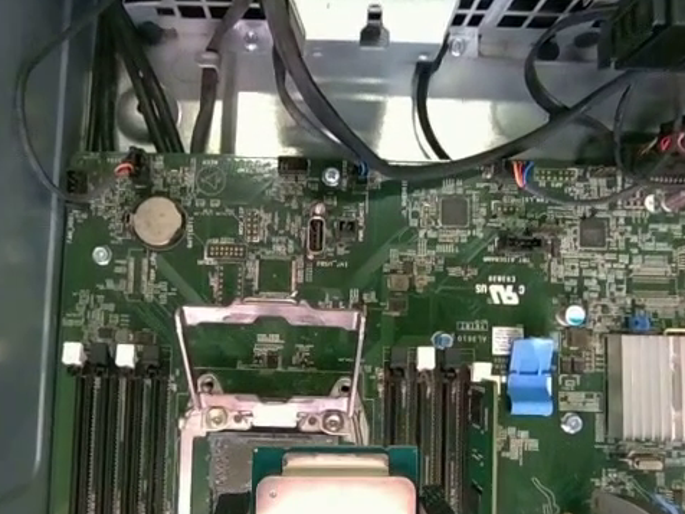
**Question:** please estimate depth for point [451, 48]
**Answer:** 10.4 inches.

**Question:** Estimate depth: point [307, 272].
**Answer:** 9.3 inches.

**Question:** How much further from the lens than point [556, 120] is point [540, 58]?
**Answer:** 1.4 inches.

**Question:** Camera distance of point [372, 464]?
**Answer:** 5.9 inches.

